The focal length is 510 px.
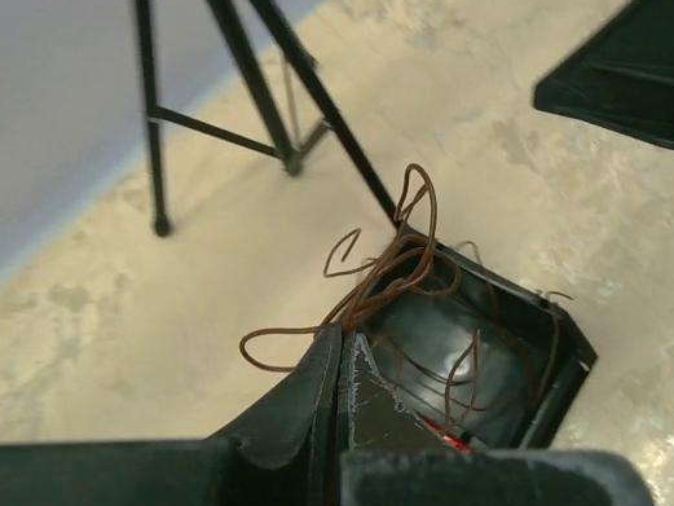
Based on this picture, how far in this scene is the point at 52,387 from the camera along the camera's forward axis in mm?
489

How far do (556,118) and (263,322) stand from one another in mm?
364

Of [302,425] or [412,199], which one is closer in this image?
[302,425]

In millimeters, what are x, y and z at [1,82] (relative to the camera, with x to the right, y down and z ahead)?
(-306, -156, 480)

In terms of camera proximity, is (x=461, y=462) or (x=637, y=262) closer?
(x=461, y=462)

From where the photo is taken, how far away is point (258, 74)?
1.340 feet

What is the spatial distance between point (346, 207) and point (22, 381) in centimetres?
35.3

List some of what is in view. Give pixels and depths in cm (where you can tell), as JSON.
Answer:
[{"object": "curly dark-brown wire", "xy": [393, 260]}, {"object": "black plastic bin", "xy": [567, 370], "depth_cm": 36.7}]

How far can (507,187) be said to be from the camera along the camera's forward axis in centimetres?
48.9

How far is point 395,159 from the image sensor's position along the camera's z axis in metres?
0.53

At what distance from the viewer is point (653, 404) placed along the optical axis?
1.261ft

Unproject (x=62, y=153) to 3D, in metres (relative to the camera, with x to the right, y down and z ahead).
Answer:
(-0.294, -0.107, 0.559)

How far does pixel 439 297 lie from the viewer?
0.44 meters

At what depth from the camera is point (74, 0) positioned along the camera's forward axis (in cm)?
48.3

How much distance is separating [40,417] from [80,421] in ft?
0.14

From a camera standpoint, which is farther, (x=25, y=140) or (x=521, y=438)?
(x=25, y=140)

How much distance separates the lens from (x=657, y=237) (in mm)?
440
